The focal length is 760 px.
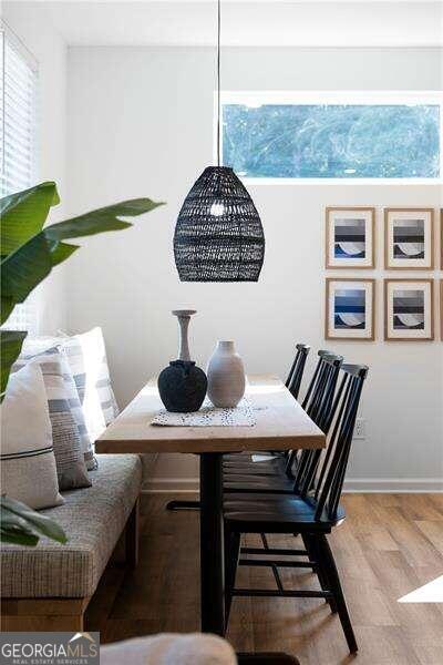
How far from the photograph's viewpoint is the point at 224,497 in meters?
2.94

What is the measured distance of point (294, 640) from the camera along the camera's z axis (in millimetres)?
2650

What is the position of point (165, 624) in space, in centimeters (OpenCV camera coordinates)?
(-20, 106, 276)

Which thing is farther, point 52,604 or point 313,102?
point 313,102

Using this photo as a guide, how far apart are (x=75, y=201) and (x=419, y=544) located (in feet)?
9.23

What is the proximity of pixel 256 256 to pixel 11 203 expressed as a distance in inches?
62.0

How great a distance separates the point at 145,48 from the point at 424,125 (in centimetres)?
182

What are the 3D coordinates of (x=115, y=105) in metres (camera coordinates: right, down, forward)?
(-0.66, -1.40, 4.71)

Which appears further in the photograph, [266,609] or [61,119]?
[61,119]

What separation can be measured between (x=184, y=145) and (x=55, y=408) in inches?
96.2

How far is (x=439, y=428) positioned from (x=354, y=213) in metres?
1.44

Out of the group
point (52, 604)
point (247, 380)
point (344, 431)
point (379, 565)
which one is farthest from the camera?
point (247, 380)

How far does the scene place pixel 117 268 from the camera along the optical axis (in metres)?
4.71

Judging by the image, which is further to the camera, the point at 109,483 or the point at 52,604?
the point at 109,483

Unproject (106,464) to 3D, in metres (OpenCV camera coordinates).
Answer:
(-0.49, 0.57, 3.27)

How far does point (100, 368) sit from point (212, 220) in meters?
1.29

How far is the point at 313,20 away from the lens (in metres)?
4.27

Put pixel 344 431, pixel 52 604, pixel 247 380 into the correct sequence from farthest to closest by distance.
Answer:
pixel 247 380 → pixel 344 431 → pixel 52 604

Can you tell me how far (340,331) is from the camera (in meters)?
4.71

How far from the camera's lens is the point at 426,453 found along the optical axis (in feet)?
15.6

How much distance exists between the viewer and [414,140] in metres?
4.82

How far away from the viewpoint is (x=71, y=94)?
4.70 metres

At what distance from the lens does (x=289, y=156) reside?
4.80 metres
